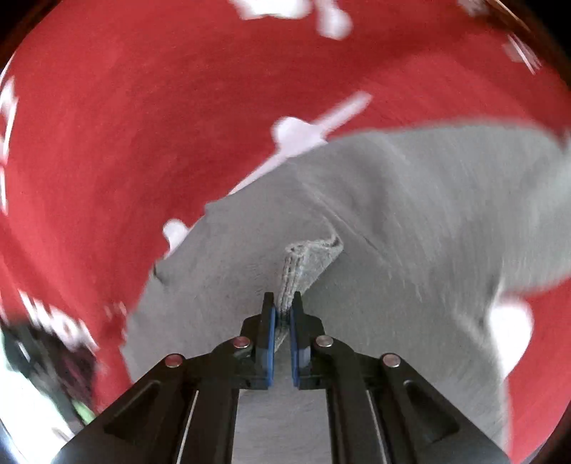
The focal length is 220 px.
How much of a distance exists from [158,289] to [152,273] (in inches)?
1.36

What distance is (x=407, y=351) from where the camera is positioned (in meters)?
0.113

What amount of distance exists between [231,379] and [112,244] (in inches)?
10.40

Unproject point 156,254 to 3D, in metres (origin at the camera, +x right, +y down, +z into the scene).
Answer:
(-0.184, 0.014, 0.288)

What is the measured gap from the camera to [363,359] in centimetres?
7.2

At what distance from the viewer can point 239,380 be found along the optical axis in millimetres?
66

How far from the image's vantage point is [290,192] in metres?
0.196

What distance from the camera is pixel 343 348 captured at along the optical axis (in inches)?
2.98

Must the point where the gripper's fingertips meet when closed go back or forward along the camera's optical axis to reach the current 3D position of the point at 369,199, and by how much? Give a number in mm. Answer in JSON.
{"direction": "forward", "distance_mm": 26}

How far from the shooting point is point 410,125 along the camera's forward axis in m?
0.163

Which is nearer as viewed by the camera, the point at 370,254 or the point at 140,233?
the point at 370,254

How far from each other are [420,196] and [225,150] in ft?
0.602

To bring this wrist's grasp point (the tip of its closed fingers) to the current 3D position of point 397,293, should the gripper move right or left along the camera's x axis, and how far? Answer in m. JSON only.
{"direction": "right", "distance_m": 0.077}

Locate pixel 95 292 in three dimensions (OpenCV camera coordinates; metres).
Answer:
(-0.310, 0.079, 0.261)

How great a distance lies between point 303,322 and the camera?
0.093m

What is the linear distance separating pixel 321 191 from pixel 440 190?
0.330 feet

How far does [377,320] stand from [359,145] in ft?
0.471

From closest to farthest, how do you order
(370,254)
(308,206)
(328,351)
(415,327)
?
(328,351) → (415,327) → (370,254) → (308,206)

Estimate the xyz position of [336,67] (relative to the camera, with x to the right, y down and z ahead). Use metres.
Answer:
(0.056, -0.177, 0.160)

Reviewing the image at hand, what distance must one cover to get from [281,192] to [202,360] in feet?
0.535

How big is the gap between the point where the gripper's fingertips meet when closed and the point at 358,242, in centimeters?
7.1

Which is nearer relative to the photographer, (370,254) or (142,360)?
(370,254)

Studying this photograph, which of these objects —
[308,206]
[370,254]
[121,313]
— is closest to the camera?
[370,254]

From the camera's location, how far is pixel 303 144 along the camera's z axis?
207 millimetres

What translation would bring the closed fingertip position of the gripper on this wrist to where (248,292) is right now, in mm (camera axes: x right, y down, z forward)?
(-30, 6, 62)

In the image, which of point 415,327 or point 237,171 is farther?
point 237,171

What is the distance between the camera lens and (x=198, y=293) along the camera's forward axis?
0.738 ft
